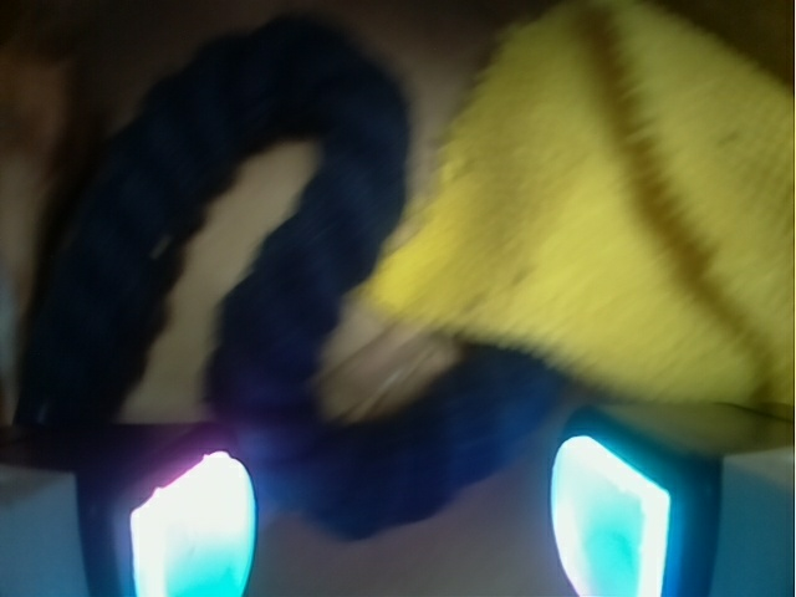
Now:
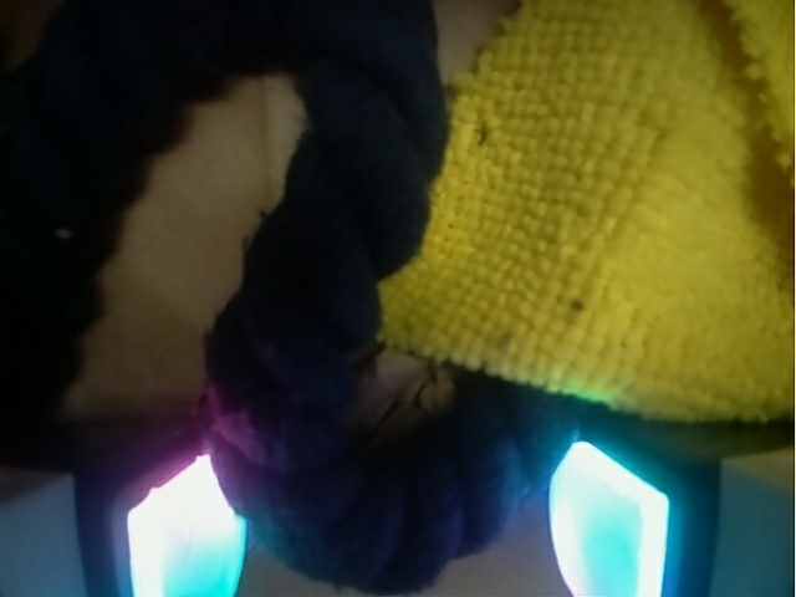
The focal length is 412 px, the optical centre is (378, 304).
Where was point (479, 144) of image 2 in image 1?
[462, 172]
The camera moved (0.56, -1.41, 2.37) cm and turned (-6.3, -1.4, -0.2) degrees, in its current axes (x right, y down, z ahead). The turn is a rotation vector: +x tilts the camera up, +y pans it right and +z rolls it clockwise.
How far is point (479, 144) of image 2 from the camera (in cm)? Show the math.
Same point in image 1: (462, 172)
Lens distortion: small
With the camera's turn undone = (462, 172) rotated by (6.3, 1.4, 0.2) degrees = (477, 119)
Shift in y = 119 - 144 = -25 px
Pixels from centre = 119 - 304 = -185 px
Depth = (focal length * move down - pixels from centre * move ahead) / shift = (412 * (-1.41) - (-185) * 2.37) / (-25) = (-580.92 - (-438.45)) / (-25) = -142.47 / (-25) = 5.7 cm
